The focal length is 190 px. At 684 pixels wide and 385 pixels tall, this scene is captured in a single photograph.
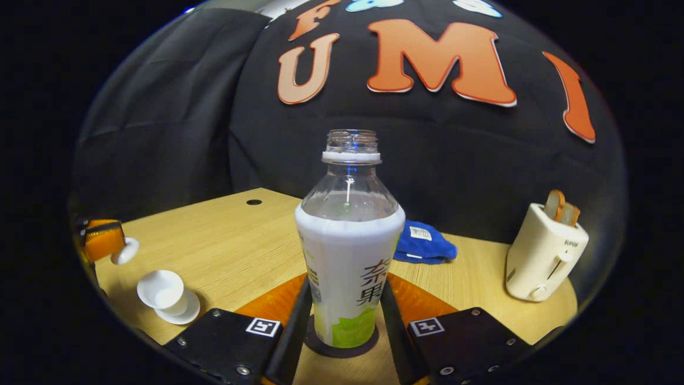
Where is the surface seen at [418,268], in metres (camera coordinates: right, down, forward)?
(0.119, 0.136, 0.255)

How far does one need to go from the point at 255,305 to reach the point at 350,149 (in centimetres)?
11.0

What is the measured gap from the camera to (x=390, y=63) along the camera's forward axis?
303 millimetres

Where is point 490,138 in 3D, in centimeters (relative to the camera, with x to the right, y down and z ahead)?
(26.7, -11.2, 24.5)

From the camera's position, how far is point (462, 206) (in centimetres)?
31.5

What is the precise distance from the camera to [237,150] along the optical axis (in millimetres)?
721

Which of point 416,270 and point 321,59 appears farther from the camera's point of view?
point 321,59

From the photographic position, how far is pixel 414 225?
35.1 centimetres

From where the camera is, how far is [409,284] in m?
0.109

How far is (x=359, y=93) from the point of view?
37.1 cm

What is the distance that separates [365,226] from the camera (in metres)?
0.073

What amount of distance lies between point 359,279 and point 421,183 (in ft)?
1.042

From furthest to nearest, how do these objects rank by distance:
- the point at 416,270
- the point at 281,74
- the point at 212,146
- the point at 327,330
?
the point at 212,146 > the point at 281,74 > the point at 416,270 > the point at 327,330

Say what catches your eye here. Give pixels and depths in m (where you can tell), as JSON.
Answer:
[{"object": "desk", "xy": [231, 248], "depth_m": 0.277}, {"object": "open teacup", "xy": [161, 288]}, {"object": "water bottle", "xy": [349, 260]}]

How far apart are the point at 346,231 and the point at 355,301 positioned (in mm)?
53

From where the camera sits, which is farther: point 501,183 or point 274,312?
point 501,183

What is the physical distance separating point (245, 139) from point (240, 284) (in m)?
0.667

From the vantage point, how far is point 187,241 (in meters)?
0.268
